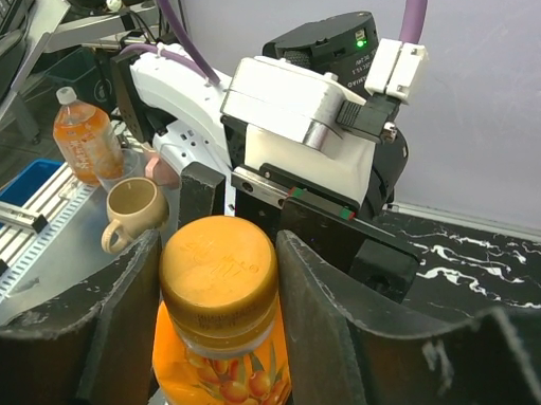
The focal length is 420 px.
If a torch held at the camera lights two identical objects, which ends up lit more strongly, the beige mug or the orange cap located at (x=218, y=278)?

the orange cap

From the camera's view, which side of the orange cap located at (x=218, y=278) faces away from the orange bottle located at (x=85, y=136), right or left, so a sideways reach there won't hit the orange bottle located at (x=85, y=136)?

right

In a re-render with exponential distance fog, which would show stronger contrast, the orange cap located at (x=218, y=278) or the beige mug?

the orange cap

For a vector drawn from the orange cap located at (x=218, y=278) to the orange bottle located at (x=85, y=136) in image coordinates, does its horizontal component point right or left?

left

